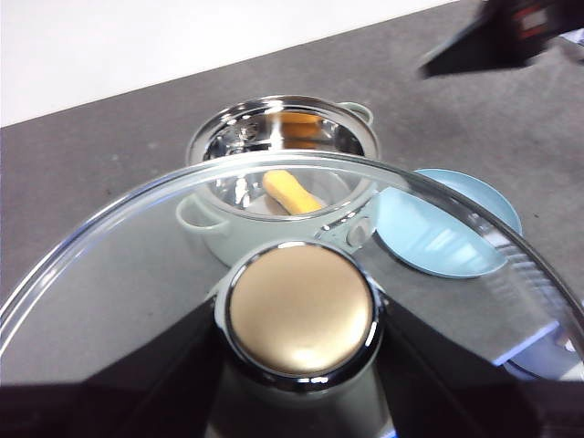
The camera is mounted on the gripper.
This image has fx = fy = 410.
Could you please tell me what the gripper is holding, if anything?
A clear lid, by its knob
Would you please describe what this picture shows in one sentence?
A gripper holds a clear lid with a beige knob above a dark surface, where a pale pot with a yellow item inside sits beside a light blue plate.
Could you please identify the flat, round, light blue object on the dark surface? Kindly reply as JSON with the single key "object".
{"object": "plate"}
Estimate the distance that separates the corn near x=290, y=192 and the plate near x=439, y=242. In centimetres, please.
22.6cm
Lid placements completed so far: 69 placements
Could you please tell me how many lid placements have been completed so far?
69 placements
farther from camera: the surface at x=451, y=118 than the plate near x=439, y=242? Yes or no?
yes
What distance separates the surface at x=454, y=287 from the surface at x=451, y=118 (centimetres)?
37.5cm
